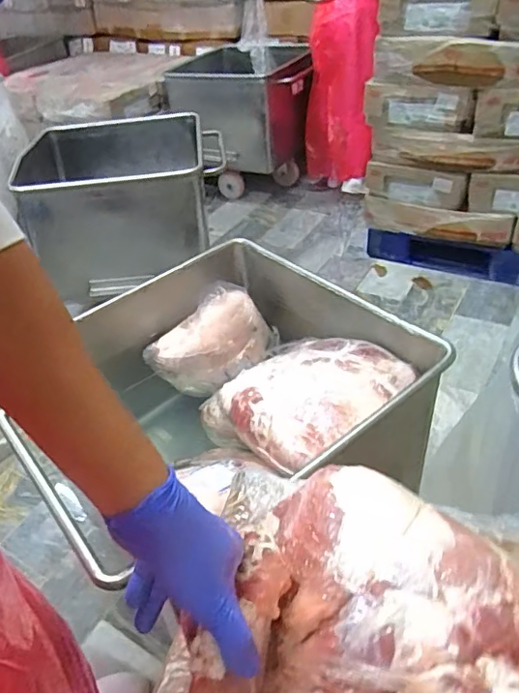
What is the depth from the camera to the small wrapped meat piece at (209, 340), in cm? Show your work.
Edge pixels: (159, 377), (250, 295)
True size across the line of sight ≈ 30.6 cm
Size in the image = sqrt((250 - 159)^2 + (377 - 295)^2) = 122 px
Focal length ≈ 540 px
Distance = focal length * true size / size in the image = 540 * 30.6 / 122 = 135.4 cm
